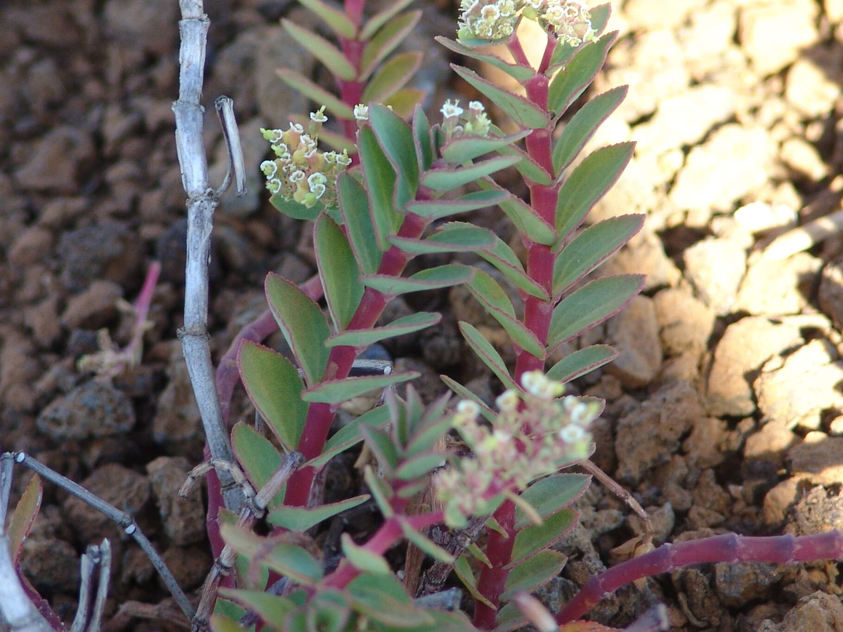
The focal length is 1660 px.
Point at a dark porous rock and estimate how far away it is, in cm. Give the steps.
Location: (88, 413)
Edge pixels: (36, 421), (132, 407)
Apparent size = √((132 − 36)² + (421 − 407)²) = 97 px
Physical size ≈ 2.7 cm
Depth = focal length × physical size / apparent size = 1660 × 2.7 / 97 = 46.2 cm
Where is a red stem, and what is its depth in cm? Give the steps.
Location: (532, 322)
Edge pixels: (492, 626), (550, 37)
Apparent size = √((550 − 492)² + (626 − 37)²) = 592 px
Physical size ≈ 13.4 cm
Depth = focal length × physical size / apparent size = 1660 × 13.4 / 592 = 37.6 cm
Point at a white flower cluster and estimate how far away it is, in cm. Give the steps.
Location: (514, 445)
Edge pixels: (437, 502), (597, 399)
Apparent size = √((597 − 437)² + (502 − 399)²) = 190 px
Physical size ≈ 3.6 cm
Depth = focal length × physical size / apparent size = 1660 × 3.6 / 190 = 31.5 cm
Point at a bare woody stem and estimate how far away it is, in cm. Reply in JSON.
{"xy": [192, 133], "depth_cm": 38.4}
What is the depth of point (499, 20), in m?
0.36
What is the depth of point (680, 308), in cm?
46.7
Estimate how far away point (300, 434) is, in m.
0.37
